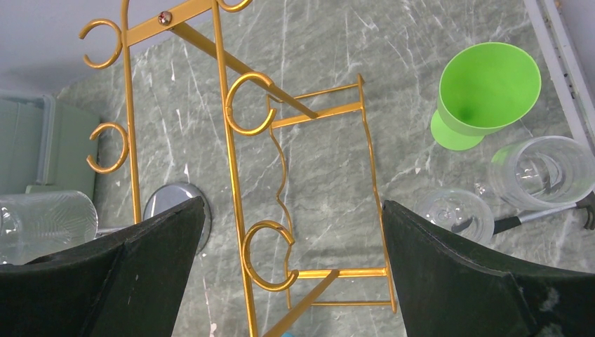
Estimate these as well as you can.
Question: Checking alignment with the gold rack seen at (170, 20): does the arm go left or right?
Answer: Left.

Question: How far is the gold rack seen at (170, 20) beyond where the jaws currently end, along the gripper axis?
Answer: 11cm.

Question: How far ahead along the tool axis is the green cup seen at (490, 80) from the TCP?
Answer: 20cm.

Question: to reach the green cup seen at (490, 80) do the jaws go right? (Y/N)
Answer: Y.

